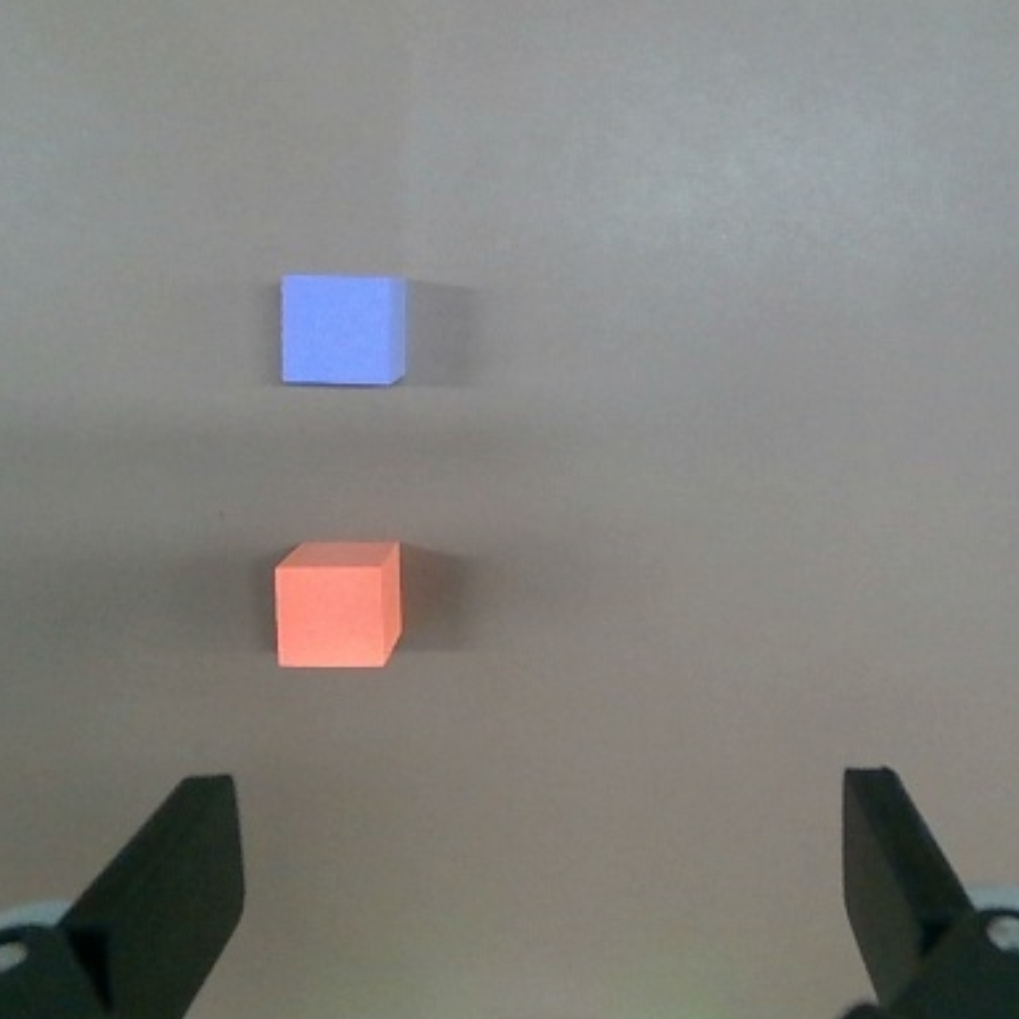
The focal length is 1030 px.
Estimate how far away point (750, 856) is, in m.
0.69
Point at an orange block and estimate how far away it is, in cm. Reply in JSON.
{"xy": [337, 602], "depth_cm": 59.2}
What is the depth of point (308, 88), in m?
0.61
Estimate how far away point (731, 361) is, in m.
0.64
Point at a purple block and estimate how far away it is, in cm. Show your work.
Location: (342, 329)
Endpoints: (344, 276), (344, 385)
Size in pixels = 385 - 276 = 109 px
Physical size ≈ 6.1 cm
Distance = focal length · physical size / size in pixels = 1030 · 6.1 / 109 = 57.6 cm
